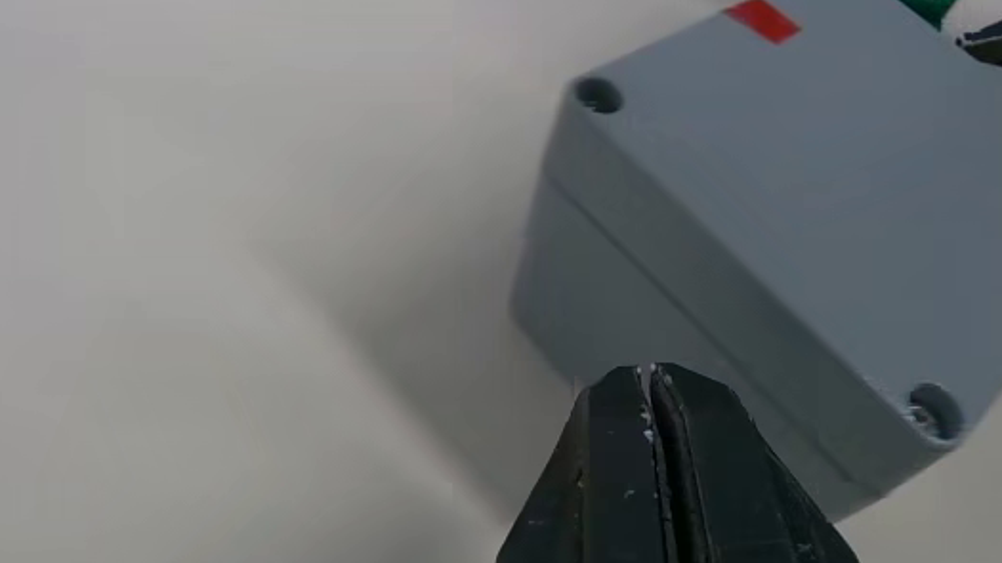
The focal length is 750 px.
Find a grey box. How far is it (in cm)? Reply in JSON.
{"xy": [835, 216], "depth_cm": 10.8}
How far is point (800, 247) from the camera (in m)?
0.104
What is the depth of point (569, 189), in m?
0.120
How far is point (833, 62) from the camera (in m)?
0.128
